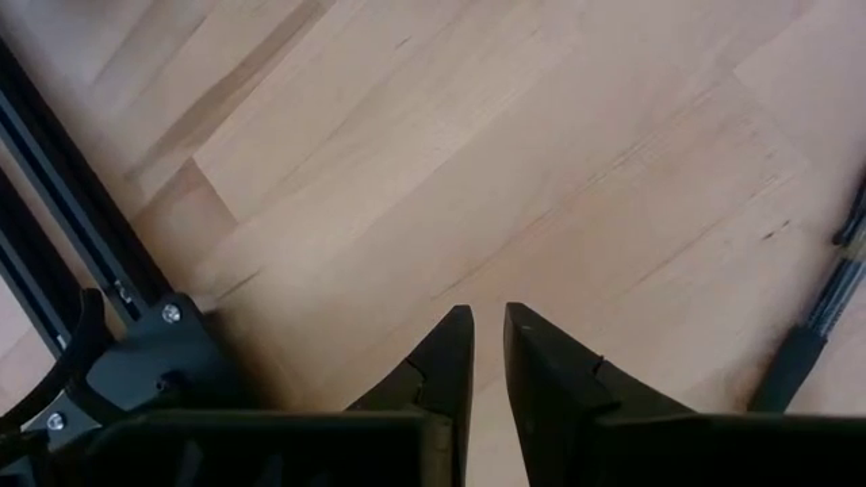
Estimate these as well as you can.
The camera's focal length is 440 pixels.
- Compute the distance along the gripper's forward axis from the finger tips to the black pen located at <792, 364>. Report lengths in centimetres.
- Approx. 4.5 centimetres.
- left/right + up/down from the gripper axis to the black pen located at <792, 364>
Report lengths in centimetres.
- Move the gripper 12.6 centimetres right and 4.3 centimetres down.
